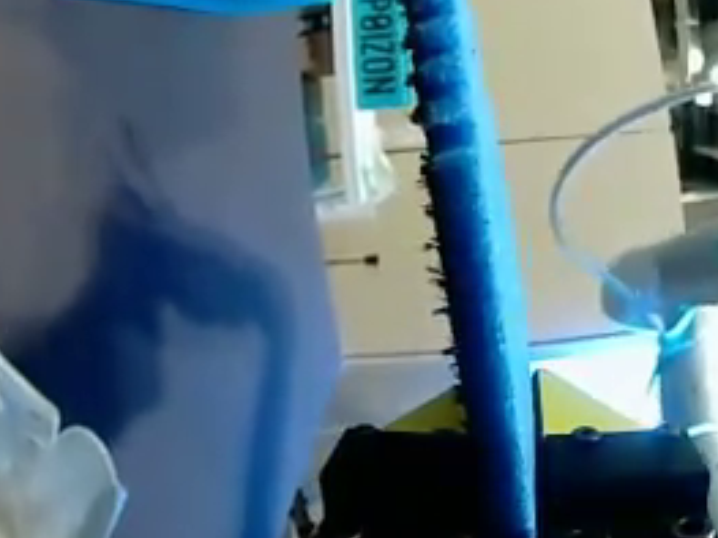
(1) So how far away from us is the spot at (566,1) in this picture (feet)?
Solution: 6.9 ft
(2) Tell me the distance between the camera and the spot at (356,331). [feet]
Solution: 7.7 ft
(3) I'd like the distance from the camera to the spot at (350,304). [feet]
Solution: 7.6 ft
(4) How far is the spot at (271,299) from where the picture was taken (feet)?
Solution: 2.7 ft
